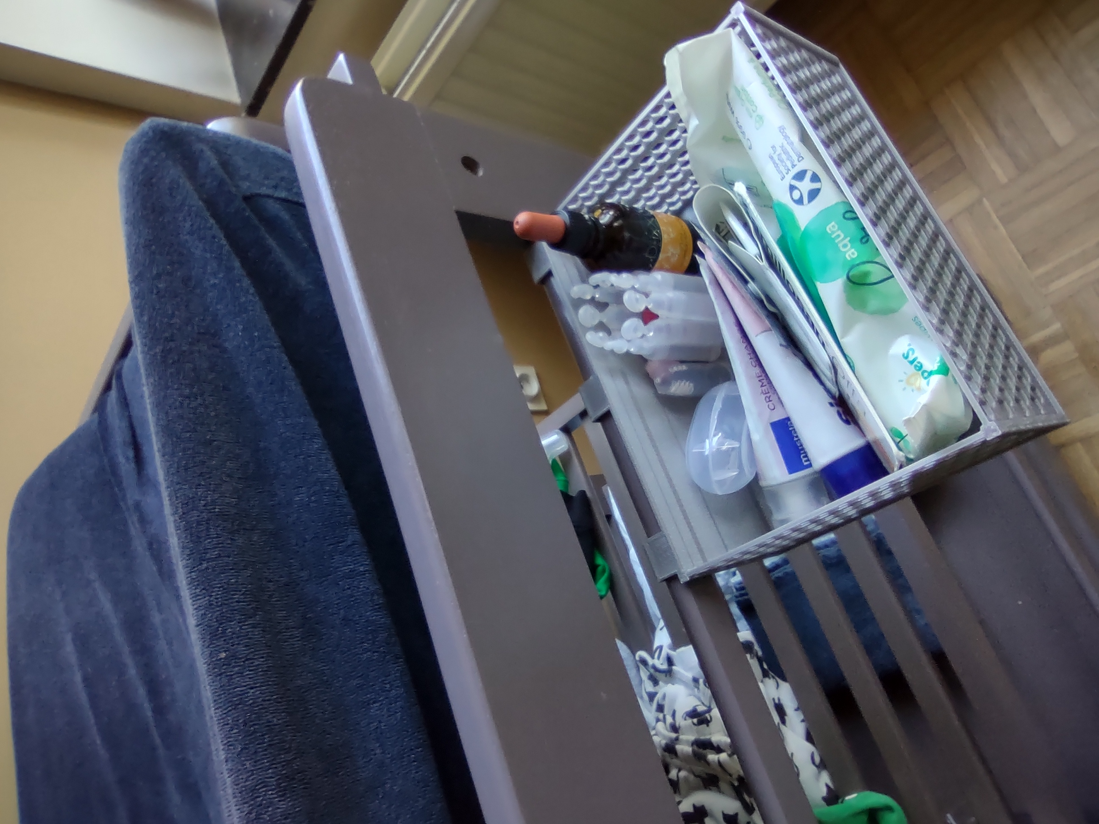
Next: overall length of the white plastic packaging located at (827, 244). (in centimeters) About 18.7cm
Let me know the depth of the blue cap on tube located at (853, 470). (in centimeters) About 33.2cm
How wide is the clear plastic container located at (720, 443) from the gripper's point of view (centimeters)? About 3.2cm
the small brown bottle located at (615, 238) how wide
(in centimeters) About 3.4cm
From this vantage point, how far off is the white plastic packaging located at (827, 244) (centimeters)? About 31.5cm
